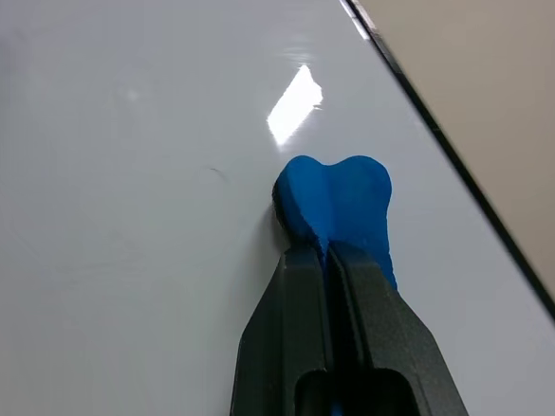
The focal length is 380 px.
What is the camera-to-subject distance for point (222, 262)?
0.12m

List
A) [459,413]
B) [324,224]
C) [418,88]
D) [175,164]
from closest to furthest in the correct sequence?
1. [459,413]
2. [324,224]
3. [175,164]
4. [418,88]

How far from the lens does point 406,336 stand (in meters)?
0.06

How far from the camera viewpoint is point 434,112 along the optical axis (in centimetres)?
14.9

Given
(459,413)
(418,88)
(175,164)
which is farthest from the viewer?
(418,88)

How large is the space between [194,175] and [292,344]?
0.258ft

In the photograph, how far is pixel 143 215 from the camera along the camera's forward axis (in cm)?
11.9

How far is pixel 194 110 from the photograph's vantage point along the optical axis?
13.5 cm

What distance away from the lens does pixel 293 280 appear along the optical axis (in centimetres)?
7.2

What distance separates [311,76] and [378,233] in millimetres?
75

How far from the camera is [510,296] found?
0.13 m

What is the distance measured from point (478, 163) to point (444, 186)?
19mm

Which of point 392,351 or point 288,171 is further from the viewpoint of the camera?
point 288,171

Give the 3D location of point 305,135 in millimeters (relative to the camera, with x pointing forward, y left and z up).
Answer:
(138, -10, 26)

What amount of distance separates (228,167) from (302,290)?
6.8 cm

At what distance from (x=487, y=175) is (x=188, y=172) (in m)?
0.11

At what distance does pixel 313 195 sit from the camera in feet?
0.35

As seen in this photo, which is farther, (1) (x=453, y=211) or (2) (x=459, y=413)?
(1) (x=453, y=211)

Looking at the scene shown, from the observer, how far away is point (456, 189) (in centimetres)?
13.8

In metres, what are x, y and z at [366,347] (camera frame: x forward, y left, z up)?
(0.061, -0.015, -0.023)

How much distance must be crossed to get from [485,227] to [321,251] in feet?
0.25

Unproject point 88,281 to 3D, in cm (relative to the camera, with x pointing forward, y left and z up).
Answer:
(11.1, 5.7, -2.2)

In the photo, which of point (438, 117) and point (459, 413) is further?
point (438, 117)
